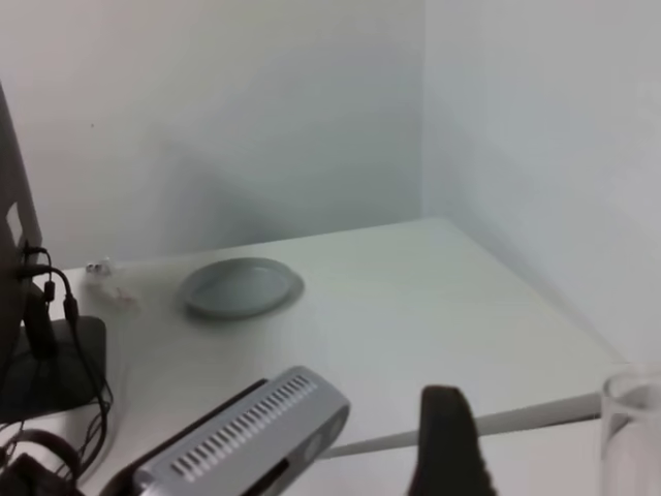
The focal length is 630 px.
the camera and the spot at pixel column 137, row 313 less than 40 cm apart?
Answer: No.
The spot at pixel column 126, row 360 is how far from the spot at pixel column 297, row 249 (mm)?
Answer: 342
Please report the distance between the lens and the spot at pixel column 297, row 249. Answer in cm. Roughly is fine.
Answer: 101
